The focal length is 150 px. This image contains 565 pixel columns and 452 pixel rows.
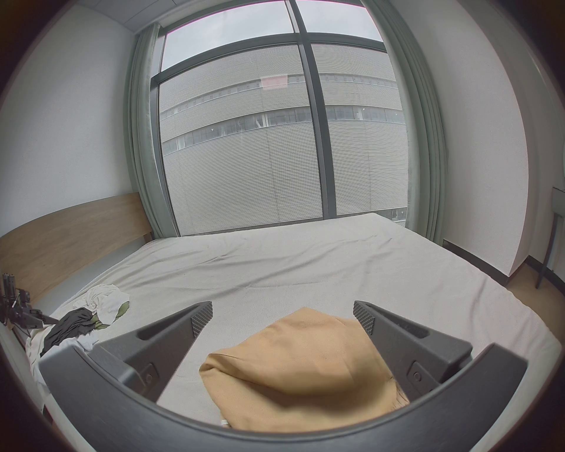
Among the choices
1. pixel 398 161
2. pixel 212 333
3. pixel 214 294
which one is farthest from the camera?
pixel 398 161

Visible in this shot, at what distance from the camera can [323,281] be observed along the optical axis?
45.3cm

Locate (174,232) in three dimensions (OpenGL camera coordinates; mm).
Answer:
(-964, -47, -1199)

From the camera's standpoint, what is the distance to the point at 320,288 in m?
0.423

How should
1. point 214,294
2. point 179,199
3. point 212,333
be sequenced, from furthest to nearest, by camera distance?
point 179,199 > point 214,294 > point 212,333

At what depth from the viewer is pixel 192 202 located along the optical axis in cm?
120.6

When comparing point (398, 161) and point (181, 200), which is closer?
point (398, 161)

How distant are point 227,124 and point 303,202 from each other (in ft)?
2.898

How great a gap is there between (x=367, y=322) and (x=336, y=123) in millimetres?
1219

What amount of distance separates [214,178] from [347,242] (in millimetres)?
1091

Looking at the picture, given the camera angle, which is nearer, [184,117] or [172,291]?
[172,291]

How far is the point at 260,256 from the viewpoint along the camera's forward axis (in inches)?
26.57

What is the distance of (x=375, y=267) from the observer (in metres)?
0.465

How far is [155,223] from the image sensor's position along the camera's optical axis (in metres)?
1.130

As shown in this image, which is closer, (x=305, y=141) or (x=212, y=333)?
(x=212, y=333)

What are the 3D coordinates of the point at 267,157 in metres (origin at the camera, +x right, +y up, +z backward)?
(-0.108, 0.531, -1.112)

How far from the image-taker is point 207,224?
1.249m

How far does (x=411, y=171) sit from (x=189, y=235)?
1959 millimetres

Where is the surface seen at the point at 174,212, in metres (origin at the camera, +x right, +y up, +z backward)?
(-0.993, 0.136, -1.229)

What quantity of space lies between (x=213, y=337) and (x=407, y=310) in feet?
1.547

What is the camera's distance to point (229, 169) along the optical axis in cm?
113.6

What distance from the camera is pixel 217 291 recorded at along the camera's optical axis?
0.462 metres

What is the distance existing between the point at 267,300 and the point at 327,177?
0.909 metres
